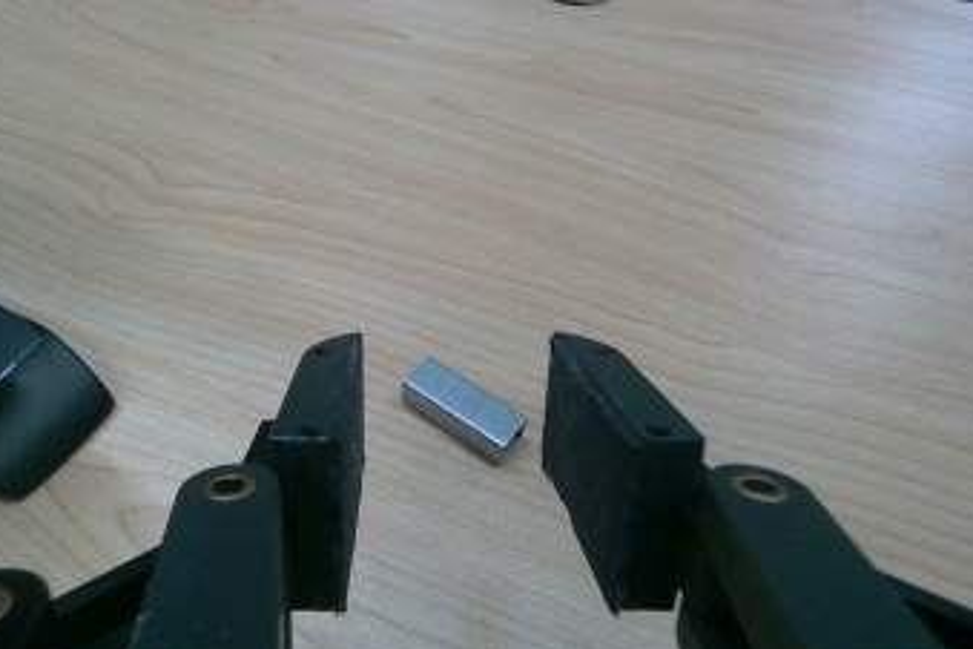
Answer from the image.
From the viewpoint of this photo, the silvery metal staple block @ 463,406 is 17.4 cm away.
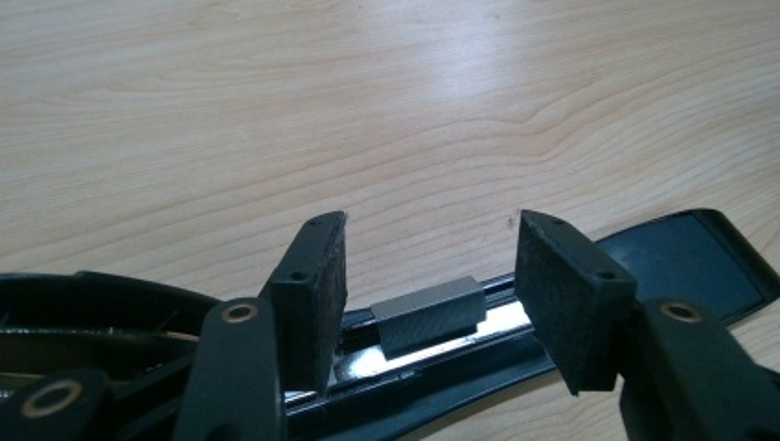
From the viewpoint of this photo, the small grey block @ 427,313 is 12.1 cm away.
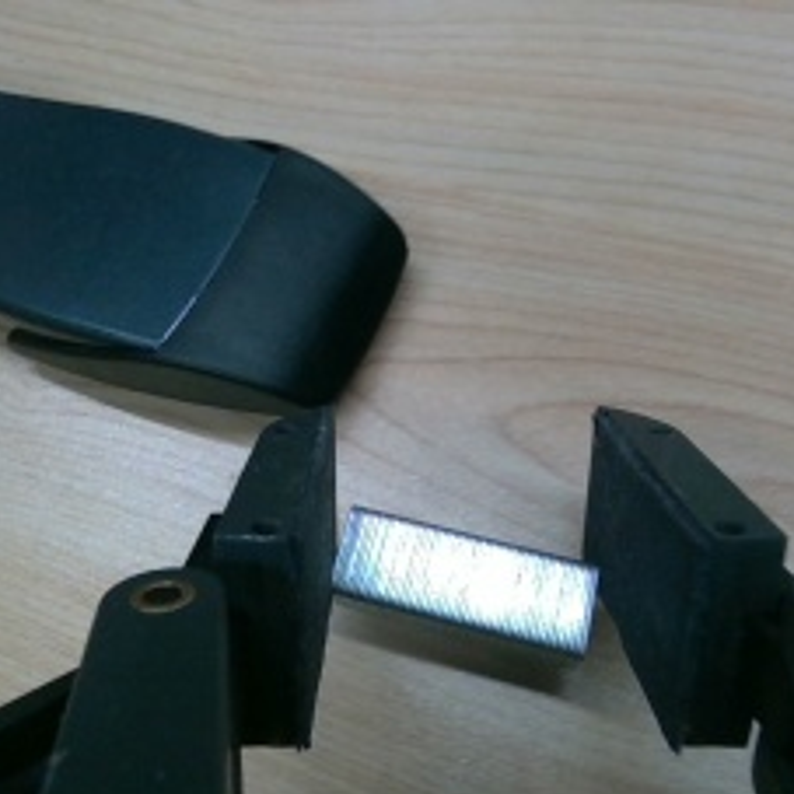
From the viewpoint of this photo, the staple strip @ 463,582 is 8.7 cm away.
